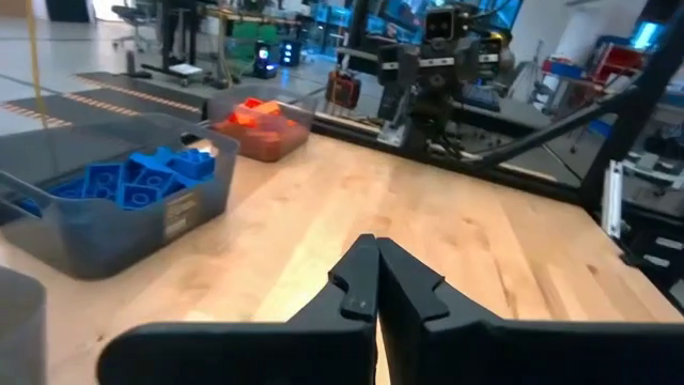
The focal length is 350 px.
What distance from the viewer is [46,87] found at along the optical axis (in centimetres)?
313.0

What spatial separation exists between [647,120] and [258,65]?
521.1 cm

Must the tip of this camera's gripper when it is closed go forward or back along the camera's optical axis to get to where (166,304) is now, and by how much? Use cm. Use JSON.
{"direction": "forward", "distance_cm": 17.3}

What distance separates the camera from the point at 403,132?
2.650ft

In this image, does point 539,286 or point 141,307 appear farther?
point 539,286

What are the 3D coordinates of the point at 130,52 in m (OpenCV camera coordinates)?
(-2.937, -1.963, 4.709)

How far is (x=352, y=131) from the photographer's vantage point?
2.629 feet

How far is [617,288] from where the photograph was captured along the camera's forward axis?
1.479 feet

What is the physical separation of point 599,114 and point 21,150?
854 millimetres

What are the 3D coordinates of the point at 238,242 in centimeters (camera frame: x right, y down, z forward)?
(-11.4, 5.0, 37.4)

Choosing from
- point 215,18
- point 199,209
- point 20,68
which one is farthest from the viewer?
point 215,18

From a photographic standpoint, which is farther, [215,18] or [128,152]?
[215,18]

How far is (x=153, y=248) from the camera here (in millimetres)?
326

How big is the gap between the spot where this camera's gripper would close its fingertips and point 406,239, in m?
0.354

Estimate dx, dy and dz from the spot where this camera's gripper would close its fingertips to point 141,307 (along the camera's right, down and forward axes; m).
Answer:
(-0.173, 0.070, 0.165)

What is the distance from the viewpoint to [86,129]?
36.4 centimetres

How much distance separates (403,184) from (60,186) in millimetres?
477

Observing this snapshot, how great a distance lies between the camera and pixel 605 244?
565 mm

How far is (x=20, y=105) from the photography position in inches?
103.33

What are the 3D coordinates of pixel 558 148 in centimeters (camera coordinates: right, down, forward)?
(51.7, -11.6, 83.4)

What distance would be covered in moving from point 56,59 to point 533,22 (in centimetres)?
542.5

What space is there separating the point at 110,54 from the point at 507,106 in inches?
207.67

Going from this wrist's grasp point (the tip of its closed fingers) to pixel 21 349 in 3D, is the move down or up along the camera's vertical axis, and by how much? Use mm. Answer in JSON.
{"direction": "down", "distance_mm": 52}

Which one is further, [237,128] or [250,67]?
[250,67]

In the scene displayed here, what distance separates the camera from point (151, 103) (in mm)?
3391

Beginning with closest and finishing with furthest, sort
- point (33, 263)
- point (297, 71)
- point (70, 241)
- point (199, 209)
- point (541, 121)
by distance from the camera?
1. point (70, 241)
2. point (33, 263)
3. point (199, 209)
4. point (541, 121)
5. point (297, 71)

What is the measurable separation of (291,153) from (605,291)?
20.32 inches
